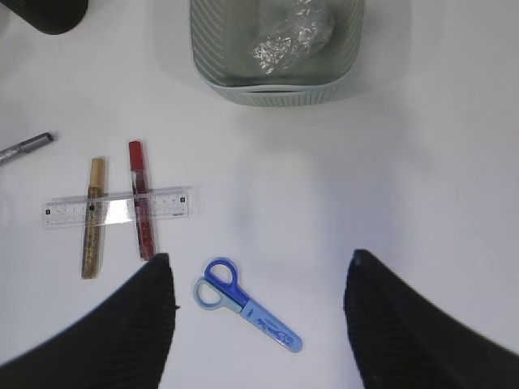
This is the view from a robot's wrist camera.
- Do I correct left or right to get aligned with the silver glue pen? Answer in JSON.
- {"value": "left"}
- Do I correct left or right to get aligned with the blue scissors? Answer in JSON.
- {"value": "left"}
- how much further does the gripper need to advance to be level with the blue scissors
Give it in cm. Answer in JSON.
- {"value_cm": 22.0}
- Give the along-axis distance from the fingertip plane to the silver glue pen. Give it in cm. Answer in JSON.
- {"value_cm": 34.0}
